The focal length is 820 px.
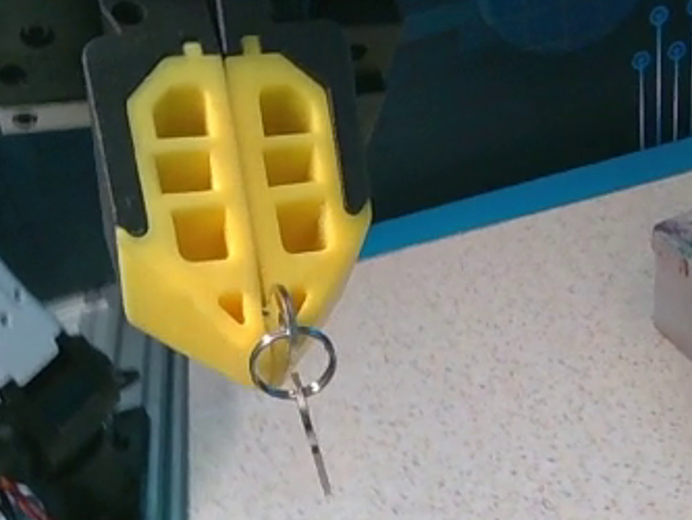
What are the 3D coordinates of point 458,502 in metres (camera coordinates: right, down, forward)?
(0.075, 0.161, 0.527)

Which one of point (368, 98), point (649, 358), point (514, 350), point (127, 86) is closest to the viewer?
point (127, 86)

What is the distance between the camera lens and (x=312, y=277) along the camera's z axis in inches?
6.31

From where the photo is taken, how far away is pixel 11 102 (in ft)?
0.628

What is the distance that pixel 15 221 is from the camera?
0.815 meters

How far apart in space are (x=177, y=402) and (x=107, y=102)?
0.551 metres

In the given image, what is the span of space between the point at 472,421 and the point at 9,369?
0.315 meters

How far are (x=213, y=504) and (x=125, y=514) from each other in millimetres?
62

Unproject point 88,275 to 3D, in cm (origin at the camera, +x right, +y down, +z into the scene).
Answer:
(-26.7, 1.8, 85.3)

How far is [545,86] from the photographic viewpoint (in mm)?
830

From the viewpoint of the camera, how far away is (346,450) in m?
0.589

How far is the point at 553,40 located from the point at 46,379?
0.567m

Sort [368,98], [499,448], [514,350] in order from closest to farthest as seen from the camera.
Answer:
[368,98] → [499,448] → [514,350]

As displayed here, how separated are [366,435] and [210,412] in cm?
14.1

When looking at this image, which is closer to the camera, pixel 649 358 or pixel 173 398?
pixel 649 358

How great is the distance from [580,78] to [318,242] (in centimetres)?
72.5

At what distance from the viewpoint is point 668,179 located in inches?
31.52

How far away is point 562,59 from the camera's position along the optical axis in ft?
2.681

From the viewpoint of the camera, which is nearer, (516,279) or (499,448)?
(499,448)

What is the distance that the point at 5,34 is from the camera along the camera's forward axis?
17.2 cm

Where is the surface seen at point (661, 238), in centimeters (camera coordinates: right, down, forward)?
(22.5, -1.5, 57.9)

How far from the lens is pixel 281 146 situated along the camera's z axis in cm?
16.3
